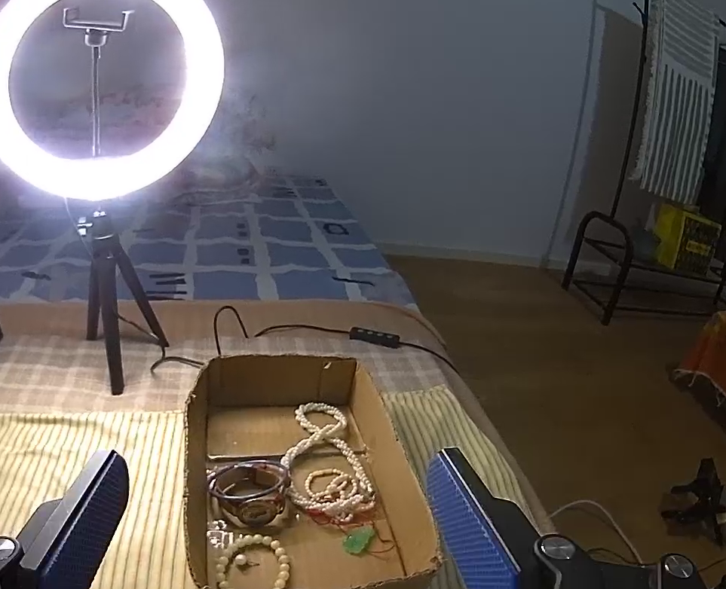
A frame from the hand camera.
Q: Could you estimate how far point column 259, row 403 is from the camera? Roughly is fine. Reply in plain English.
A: 473 mm or so.
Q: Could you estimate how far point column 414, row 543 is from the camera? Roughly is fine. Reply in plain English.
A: 319 mm or so.
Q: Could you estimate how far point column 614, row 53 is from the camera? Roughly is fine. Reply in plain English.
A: 1753 mm or so.
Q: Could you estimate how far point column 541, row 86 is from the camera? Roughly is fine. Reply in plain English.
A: 1774 mm or so.
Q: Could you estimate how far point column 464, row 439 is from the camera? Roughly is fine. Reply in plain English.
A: 479 mm or so.
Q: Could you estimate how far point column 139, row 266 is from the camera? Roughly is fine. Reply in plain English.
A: 797 mm or so.
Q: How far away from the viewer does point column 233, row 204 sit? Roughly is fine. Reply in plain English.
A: Close to 1220 mm.
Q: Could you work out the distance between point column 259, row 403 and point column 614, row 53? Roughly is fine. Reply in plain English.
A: Roughly 2244 mm.
